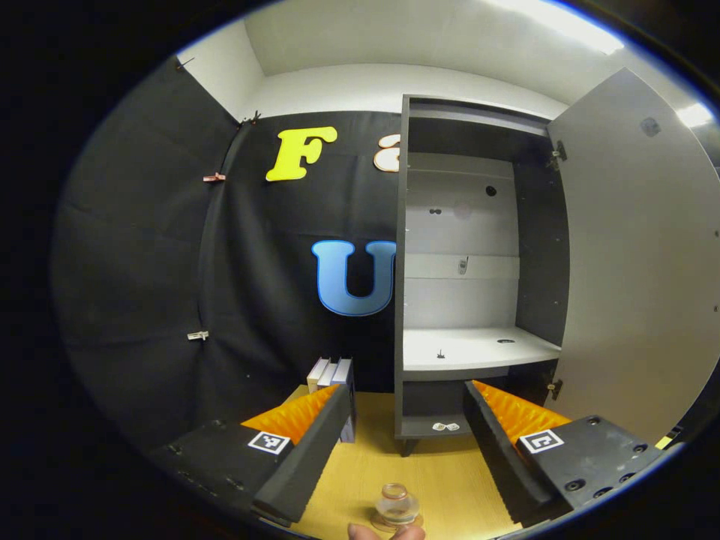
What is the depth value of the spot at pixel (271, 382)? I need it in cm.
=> 89.6
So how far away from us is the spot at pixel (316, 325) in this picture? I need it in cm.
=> 88.6
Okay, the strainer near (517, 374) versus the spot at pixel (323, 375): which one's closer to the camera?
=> no strainer in this image
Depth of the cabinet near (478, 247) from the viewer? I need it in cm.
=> 65.2
